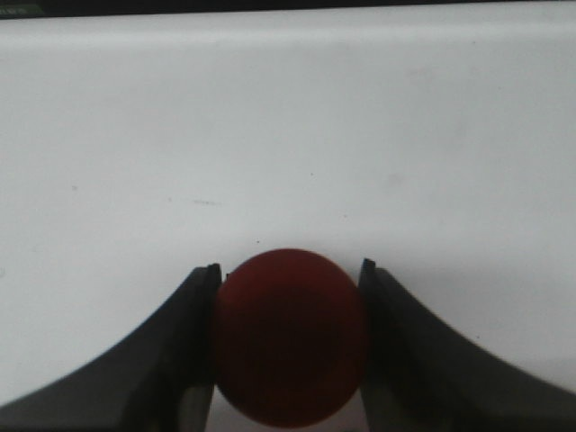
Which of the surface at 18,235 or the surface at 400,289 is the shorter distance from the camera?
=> the surface at 400,289
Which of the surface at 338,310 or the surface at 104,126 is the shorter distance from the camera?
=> the surface at 338,310
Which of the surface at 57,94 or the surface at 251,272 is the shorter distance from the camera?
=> the surface at 251,272
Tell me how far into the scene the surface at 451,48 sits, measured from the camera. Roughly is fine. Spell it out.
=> twenty-one centimetres
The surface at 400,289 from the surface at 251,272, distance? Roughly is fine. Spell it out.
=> three centimetres
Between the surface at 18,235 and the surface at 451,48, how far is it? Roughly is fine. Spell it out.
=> twenty centimetres
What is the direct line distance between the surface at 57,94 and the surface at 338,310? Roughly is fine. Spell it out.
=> seventeen centimetres
